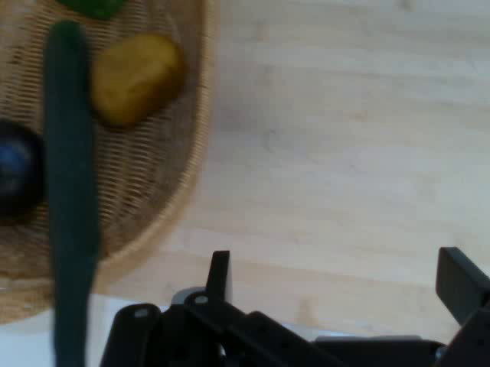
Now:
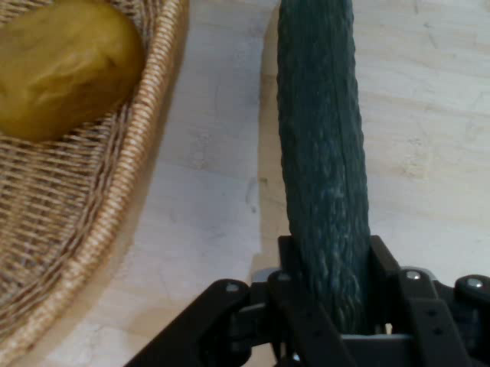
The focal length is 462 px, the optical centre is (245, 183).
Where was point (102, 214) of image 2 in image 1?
[194, 149]
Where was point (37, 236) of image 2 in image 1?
[141, 179]
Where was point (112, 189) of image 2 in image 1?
[194, 134]
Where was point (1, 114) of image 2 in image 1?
[112, 108]
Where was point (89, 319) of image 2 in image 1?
[182, 221]
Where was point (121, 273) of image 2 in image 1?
[195, 193]
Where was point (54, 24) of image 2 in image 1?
[133, 50]
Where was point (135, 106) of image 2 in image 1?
[196, 89]
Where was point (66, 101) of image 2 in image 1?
[147, 95]
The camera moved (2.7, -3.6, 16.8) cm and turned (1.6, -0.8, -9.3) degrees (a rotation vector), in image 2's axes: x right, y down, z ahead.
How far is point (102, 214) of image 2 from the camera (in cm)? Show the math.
Same point in image 1: (194, 149)
Lens distortion: small
Corrected for the turn = (194, 149) rotated by (-1.6, 0.8, 9.3) degrees = (206, 155)
Disparity in x = 206 − 102 = 104 px
Pixels from centre = 206 − 245 = -39 px
Depth = (focal length × move right − pixels from centre × move ahead) / disparity = (462 × 2.7 − (-39) × 16.8) / 104 = (1247.4 − (-655.2)) / 104 = 1902.6 / 104 = 18.3 cm
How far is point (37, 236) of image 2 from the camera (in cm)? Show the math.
Same point in image 1: (141, 179)
Lens distortion: small
Corrected for the turn = (141, 179) rotated by (-1.6, 0.8, 9.3) degrees = (149, 176)
Disparity in x = 149 − 37 = 112 px
Pixels from centre = 149 − 245 = -96 px
Depth = (focal length × move right − pixels from centre × move ahead) / disparity = (462 × 2.7 − (-96) × 16.8) / 112 = (1247.4 − (-1612.8)) / 112 = 2860.2 / 112 = 25.5 cm
